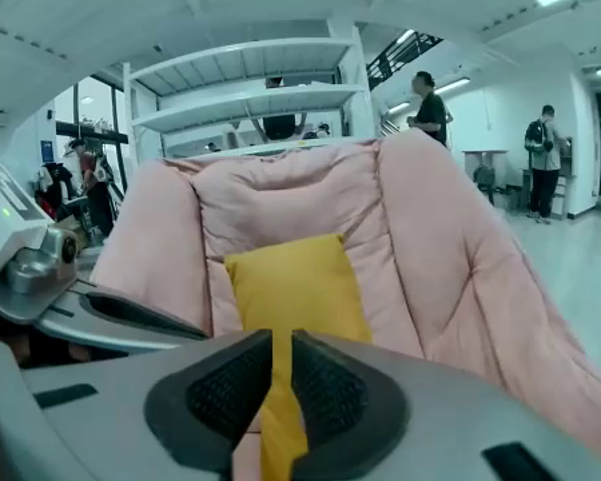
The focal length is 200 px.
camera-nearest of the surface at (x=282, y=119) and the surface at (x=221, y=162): the surface at (x=221, y=162)
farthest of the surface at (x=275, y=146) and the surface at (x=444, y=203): the surface at (x=275, y=146)
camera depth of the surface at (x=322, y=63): 155 cm
